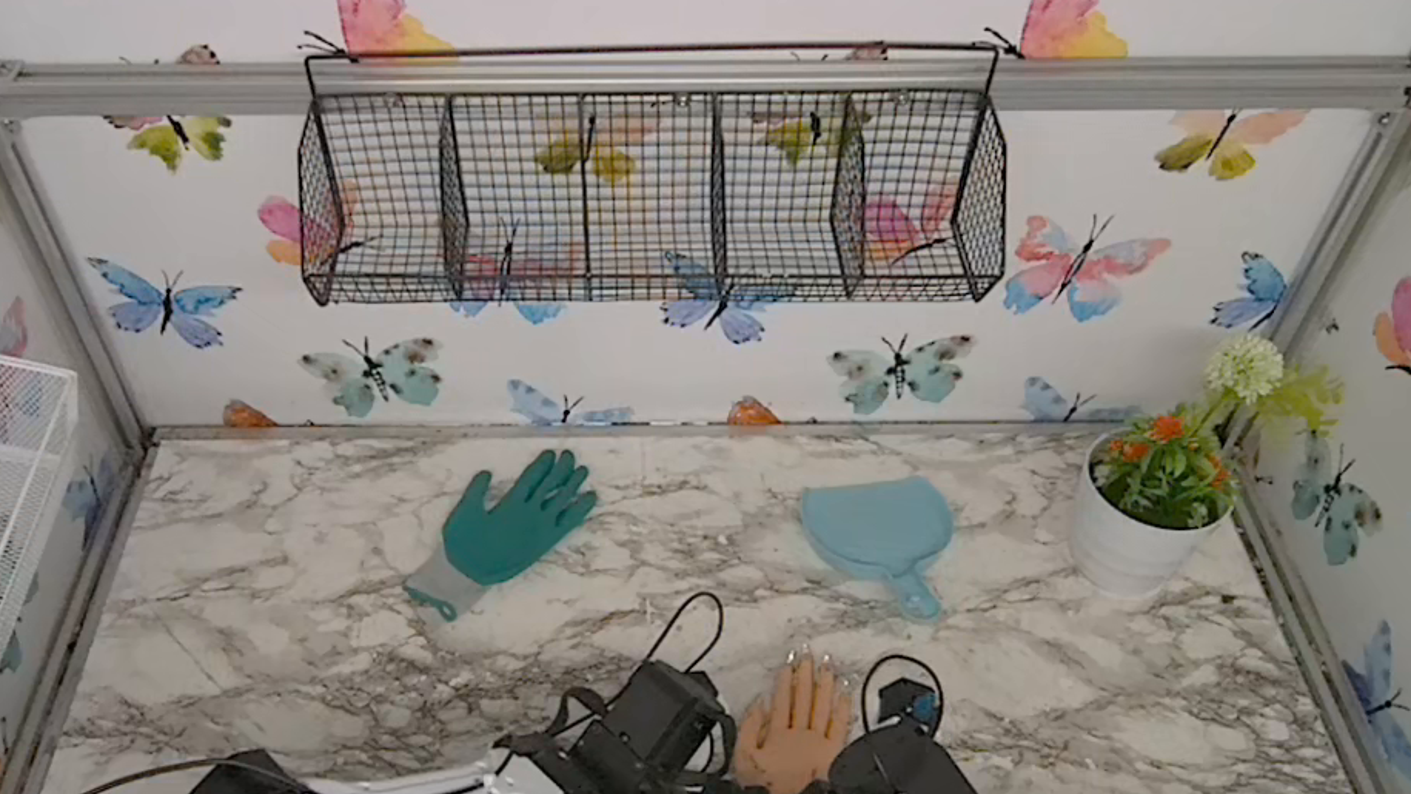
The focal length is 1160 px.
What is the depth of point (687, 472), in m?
1.204
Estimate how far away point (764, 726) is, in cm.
99.2
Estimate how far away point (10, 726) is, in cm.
105.4
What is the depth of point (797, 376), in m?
1.227
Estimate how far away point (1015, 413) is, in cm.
126.9
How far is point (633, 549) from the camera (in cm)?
114.0
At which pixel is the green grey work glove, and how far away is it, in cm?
(485, 543), 113.5 cm
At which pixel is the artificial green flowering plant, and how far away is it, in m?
(1148, 466), 0.971 m
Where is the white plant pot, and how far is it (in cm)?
(1156, 514), 103.1 cm
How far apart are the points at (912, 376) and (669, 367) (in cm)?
25.9
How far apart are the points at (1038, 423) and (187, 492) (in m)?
0.910
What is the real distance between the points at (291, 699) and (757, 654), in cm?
41.8
